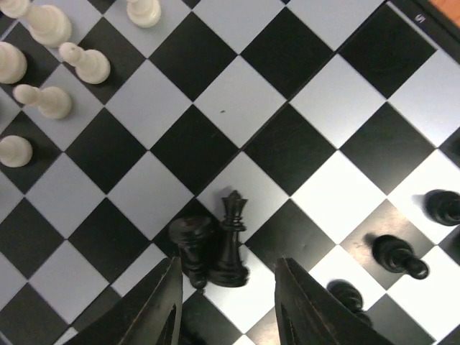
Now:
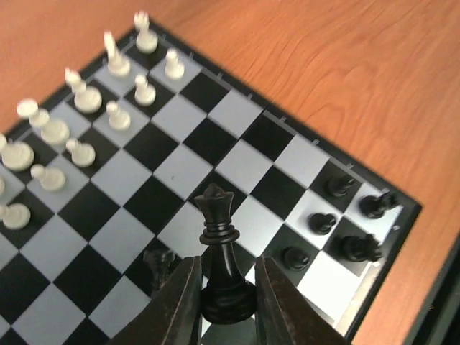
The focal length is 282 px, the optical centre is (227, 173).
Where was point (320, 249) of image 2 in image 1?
[436, 245]
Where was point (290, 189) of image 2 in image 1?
[407, 146]
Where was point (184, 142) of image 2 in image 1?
[244, 53]
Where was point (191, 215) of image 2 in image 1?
[245, 172]
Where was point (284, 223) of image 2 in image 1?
[387, 198]
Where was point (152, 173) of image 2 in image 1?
[193, 102]
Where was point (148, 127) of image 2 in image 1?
[188, 24]
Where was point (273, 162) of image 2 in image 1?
[387, 97]
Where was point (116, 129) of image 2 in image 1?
[140, 24]
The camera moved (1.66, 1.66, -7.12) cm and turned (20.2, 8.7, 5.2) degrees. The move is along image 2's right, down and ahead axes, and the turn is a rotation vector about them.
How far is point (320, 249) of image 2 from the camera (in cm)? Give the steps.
Match in image 1: (436, 245)
Lens distortion: small
Corrected for the turn = (436, 245) rotated by (-20.2, -8.7, -5.2) degrees = (411, 332)
Shift in x = 411 - 320 = 91 px
Pixels from centre = 411 - 227 = 184 px
Depth = (focal length · move right - pixels from centre · move ahead) / shift = (282 · 1.66 - 184 · (-7.12)) / 91 = (468.12 - (-1310.08)) / 91 = 1778.2 / 91 = 19.5 cm
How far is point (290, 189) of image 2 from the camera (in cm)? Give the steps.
Match in image 1: (407, 146)
Lens distortion: small
Corrected for the turn = (407, 146) rotated by (-20.2, -8.7, -5.2) degrees = (356, 232)
Shift in x = 356 - 290 = 66 px
Pixels from centre = 356 - 227 = 129 px
Depth = (focal length · move right - pixels from centre · move ahead) / shift = (282 · 1.66 - 129 · (-7.12)) / 66 = (468.12 - (-918.48)) / 66 = 1386.6 / 66 = 21.0 cm
